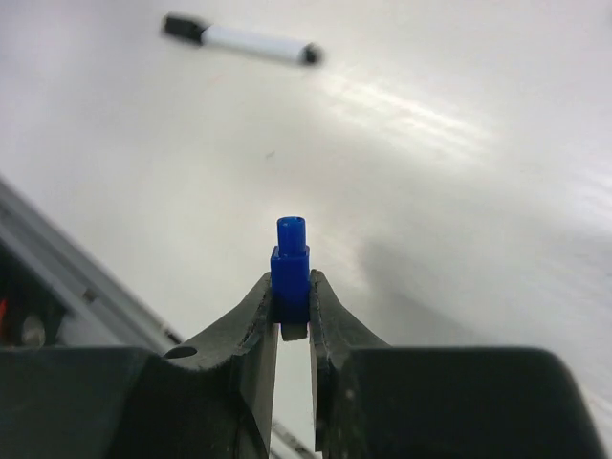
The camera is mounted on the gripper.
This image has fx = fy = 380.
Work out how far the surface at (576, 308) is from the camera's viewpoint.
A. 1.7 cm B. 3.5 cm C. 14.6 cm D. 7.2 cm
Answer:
C.
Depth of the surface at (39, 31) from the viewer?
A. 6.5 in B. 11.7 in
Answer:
B.
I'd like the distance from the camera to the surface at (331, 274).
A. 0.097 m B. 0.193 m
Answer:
B.
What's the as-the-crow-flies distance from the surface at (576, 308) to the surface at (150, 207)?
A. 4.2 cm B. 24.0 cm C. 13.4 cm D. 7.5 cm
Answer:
B.
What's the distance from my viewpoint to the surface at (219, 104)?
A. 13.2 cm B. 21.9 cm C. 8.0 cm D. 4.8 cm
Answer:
B.
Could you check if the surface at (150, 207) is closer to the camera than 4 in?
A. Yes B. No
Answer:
B.
